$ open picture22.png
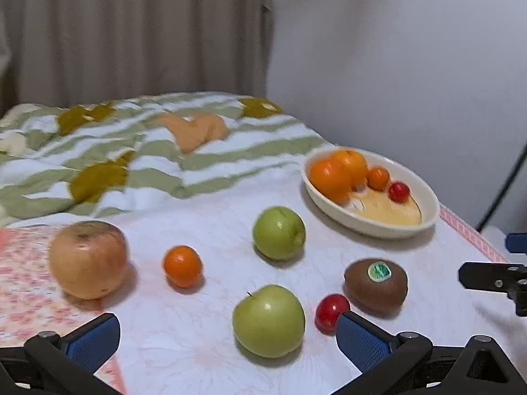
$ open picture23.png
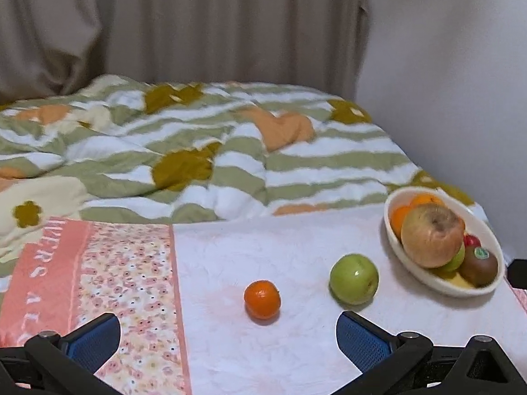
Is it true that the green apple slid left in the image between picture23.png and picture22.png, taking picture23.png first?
Yes

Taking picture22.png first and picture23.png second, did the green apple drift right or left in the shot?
Right

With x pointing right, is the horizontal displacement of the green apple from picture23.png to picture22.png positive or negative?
Negative

